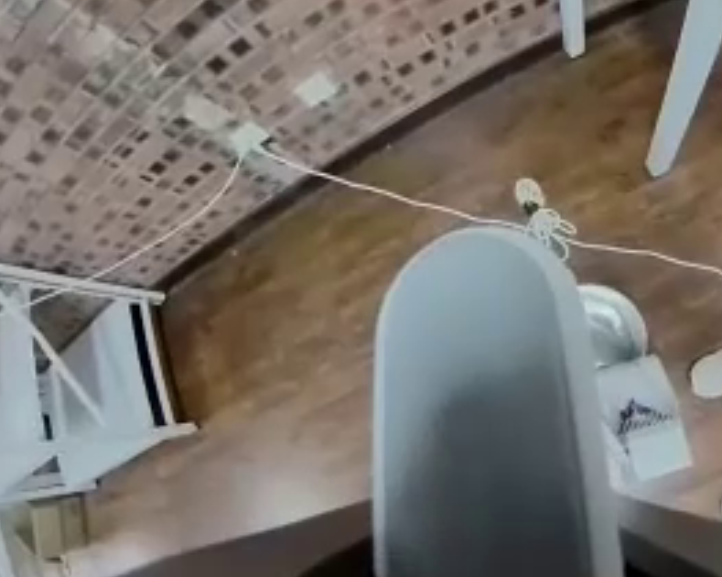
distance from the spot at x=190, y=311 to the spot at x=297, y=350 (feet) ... 1.9
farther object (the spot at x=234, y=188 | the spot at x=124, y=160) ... spot at x=234, y=188
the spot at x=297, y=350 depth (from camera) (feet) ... 4.8
